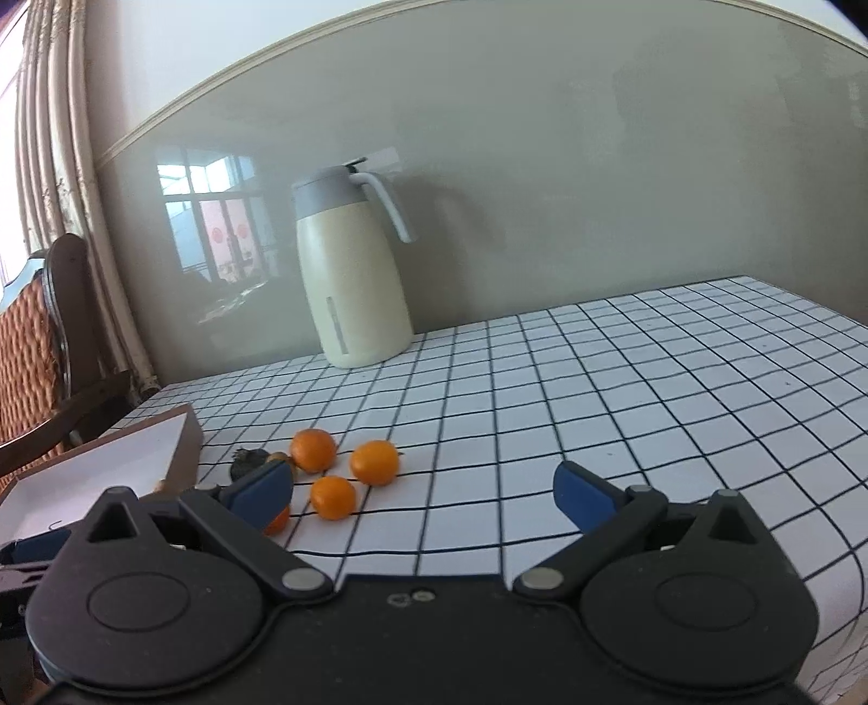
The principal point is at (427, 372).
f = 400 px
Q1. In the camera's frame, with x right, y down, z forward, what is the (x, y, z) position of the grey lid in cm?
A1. (-12.8, -23.2, 47.4)

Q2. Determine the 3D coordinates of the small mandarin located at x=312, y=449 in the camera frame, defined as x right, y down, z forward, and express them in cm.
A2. (-9.1, 6.5, 31.2)

